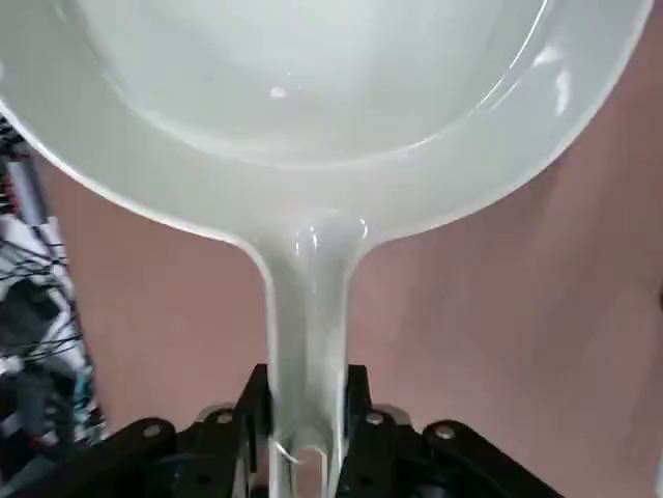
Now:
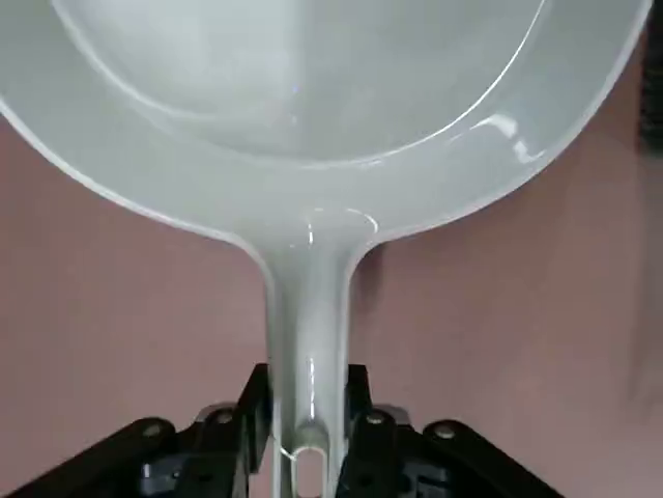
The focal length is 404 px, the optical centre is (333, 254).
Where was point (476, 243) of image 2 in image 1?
[536, 324]
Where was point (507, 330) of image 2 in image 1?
[546, 376]
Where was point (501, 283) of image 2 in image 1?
[548, 349]
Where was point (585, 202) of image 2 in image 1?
[612, 320]
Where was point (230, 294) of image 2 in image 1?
[389, 313]
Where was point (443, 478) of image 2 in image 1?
on the gripper
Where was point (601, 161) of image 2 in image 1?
[627, 301]
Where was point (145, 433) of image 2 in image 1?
on the gripper
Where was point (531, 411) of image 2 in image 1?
[554, 427]
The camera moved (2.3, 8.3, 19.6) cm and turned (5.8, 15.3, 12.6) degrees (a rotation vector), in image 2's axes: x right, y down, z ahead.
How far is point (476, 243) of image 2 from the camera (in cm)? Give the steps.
In image 1: (536, 324)
Lens distortion: small
Corrected for the turn = (536, 324) rotated by (-5.8, -15.3, -12.6) degrees = (431, 327)
Disparity in y = 327 - 243 = 84 px
Pixels from centre = 327 - 254 = 73 px
Depth = (focal length × move down - pixels from centre × move ahead) / disparity = (404 × 8.3 - 73 × 19.6) / 84 = (3353.2 - 1430.8) / 84 = 1922.4 / 84 = 22.9 cm
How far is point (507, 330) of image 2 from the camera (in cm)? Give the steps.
In image 1: (546, 376)
Lens distortion: small
Corrected for the turn = (546, 376) rotated by (-5.8, -15.3, -12.6) degrees = (451, 372)
Disparity in x = 451 - 507 = -56 px
Pixels from centre = 451 - 333 = 118 px
Depth = (focal length × move right - pixels from centre × move ahead) / disparity = (404 × 2.3 - 118 × 19.6) / (-56) = (929.2 - 2312.8) / (-56) = -1383.6 / (-56) = 24.7 cm
